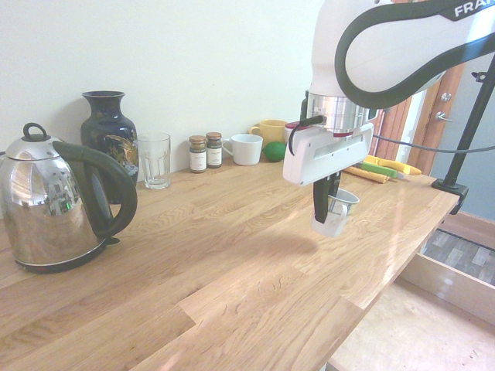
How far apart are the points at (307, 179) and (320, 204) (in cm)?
10.0
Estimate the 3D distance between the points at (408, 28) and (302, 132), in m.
0.18
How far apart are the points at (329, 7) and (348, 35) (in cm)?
10.9
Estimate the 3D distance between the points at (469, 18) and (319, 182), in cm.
29.3
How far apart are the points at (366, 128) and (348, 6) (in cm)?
20.2
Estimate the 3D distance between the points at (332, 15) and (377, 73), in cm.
14.5
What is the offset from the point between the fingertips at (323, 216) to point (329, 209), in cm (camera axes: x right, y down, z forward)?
0.7, -1.4, -1.2
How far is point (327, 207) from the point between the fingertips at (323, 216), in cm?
2.8
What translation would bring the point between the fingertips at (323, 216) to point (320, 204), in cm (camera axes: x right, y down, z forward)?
-1.1, -2.3, -2.1
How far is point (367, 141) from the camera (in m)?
0.53
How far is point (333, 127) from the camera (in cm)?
44.0
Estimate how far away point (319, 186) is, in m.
0.51
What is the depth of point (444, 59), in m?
0.27
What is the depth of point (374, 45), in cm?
29.2
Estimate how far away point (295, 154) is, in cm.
42.9
